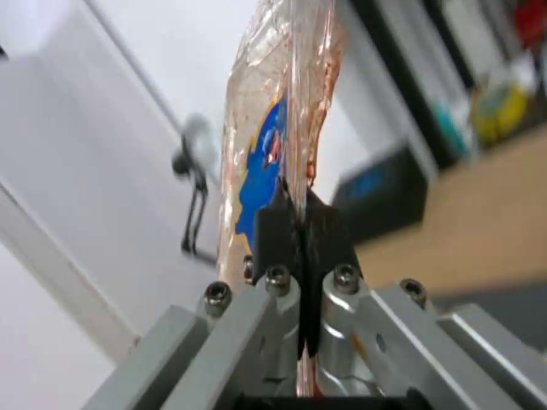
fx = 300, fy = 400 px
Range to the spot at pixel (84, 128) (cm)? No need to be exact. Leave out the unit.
113
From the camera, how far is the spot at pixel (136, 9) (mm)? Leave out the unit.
834
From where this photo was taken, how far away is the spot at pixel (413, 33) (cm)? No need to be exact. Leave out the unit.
106
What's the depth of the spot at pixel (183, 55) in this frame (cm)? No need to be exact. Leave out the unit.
82
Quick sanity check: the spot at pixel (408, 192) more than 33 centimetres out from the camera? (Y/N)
Y.
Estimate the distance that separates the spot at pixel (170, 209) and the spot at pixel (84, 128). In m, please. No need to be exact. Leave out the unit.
0.41
